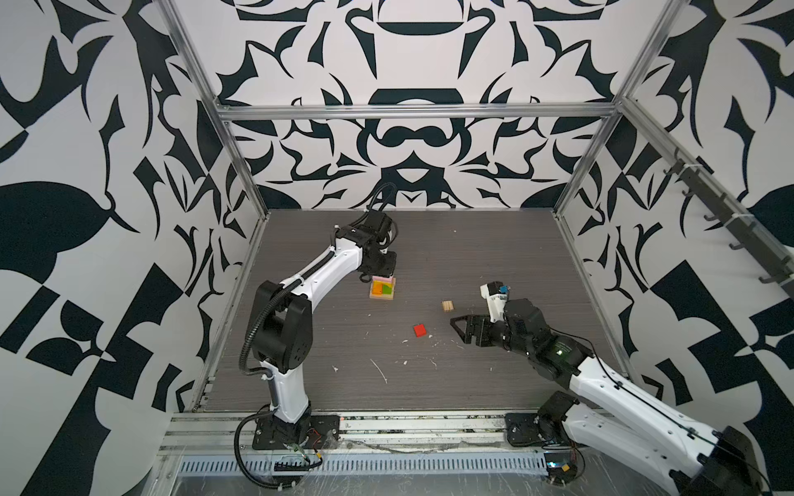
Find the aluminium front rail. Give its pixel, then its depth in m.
(386, 444), 0.745 m
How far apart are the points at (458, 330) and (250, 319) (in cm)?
45.3
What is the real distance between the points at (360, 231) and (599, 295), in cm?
86.4
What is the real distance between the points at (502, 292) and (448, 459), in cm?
40.4
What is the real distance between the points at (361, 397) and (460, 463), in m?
0.276
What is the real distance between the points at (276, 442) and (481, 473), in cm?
47.7
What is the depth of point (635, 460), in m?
0.519
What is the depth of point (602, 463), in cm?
71.2
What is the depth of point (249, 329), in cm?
51.1
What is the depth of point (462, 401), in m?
0.804
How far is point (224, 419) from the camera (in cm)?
78.6
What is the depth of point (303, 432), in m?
0.663
